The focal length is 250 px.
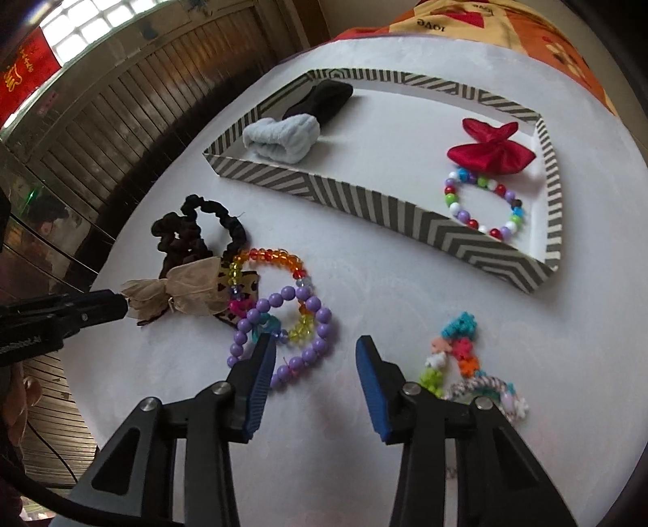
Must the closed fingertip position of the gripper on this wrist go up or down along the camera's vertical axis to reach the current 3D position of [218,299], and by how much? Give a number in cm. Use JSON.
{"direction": "up", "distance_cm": 2.1}

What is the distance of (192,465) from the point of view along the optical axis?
4.3cm

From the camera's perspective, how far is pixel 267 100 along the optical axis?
26.3 cm

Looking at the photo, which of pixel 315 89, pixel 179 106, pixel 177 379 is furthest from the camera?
pixel 179 106

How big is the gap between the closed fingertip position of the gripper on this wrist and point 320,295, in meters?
0.04

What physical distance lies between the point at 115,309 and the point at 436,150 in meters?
0.30

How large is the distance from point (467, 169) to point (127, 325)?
35.9 cm

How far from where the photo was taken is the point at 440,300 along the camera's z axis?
142 millimetres

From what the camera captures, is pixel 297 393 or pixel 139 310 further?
pixel 139 310

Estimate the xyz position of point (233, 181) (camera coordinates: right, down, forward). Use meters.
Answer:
(-0.088, -0.104, 0.249)

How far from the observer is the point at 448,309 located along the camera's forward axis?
137 millimetres

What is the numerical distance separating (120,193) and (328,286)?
44.7 centimetres

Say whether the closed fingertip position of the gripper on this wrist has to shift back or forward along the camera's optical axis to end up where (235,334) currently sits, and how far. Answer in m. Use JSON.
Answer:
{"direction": "forward", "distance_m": 0.026}

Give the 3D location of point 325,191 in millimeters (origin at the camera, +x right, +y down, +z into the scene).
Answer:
(9, -63, 175)

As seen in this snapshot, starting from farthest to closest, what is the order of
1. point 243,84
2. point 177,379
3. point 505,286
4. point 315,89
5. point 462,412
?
point 243,84 → point 315,89 → point 177,379 → point 505,286 → point 462,412

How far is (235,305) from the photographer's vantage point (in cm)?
15.8

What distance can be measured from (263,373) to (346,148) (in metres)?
0.22

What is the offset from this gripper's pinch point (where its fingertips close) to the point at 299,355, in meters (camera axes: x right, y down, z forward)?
(-0.010, 0.013, 0.023)

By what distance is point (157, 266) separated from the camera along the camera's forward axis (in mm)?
229

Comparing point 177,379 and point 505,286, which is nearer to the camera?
point 505,286

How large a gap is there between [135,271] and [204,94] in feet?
1.41

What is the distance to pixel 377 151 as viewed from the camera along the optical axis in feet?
0.69

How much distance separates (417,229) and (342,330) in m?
0.08

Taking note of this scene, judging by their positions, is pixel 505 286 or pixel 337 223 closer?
pixel 505 286

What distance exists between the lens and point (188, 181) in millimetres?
282

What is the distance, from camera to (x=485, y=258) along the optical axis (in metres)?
0.13

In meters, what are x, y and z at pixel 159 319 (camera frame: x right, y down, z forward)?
(-0.143, 0.040, 0.197)
